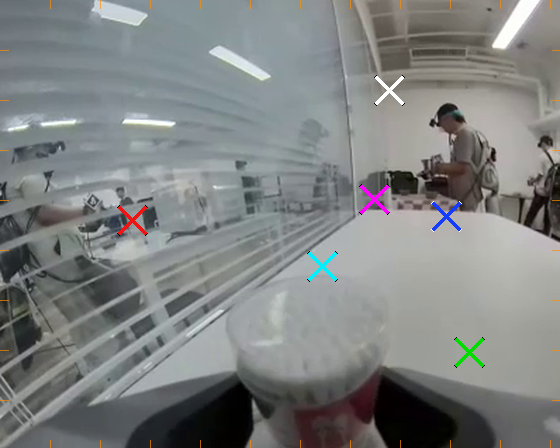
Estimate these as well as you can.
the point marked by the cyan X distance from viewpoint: 379 millimetres
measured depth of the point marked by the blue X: 698 millimetres
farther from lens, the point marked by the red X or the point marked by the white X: The point marked by the white X
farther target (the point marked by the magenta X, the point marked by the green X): The point marked by the magenta X
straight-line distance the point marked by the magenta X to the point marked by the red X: 1329 millimetres
